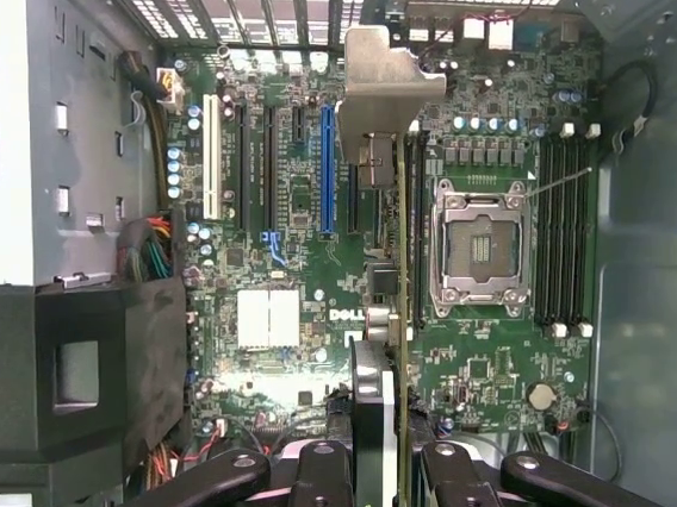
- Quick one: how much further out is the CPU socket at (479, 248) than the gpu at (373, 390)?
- 21.9 cm.
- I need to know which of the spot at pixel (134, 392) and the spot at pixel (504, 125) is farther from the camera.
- The spot at pixel (504, 125).
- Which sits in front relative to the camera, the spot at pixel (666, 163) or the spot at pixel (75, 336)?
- The spot at pixel (75, 336).
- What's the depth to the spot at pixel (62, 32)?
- 22.5 cm.
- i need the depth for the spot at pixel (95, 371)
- 21.8 cm.
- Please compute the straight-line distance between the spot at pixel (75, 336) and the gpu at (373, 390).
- 15.2 cm.
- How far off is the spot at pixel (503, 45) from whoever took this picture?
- 31.8 cm.
